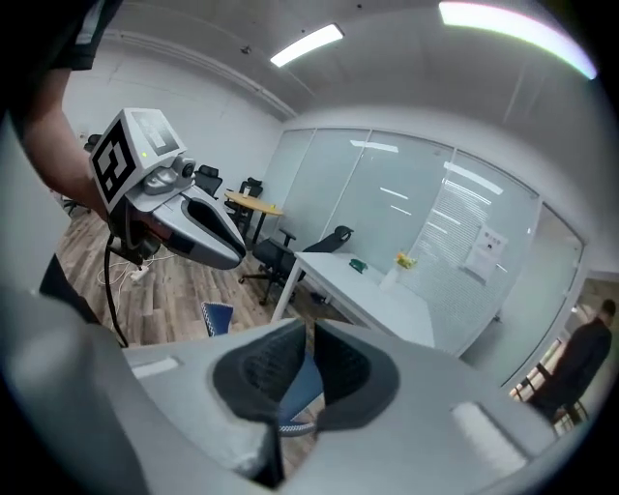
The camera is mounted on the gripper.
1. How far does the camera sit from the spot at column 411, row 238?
Along the camera's viewing axis, the spot at column 411, row 238 is 1.40 meters out.
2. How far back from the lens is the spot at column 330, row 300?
Measured from the camera, the spot at column 330, row 300 is 1.93 meters away.
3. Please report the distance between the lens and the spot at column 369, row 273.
The spot at column 369, row 273 lies at roughly 1.33 meters from the camera.
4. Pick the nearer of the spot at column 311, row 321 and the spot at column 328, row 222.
Of the spot at column 311, row 321 and the spot at column 328, row 222, the lower depth value goes to the spot at column 311, row 321.
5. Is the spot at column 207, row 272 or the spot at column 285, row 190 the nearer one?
From the camera's viewpoint, the closer of the spot at column 207, row 272 and the spot at column 285, row 190 is the spot at column 207, row 272.
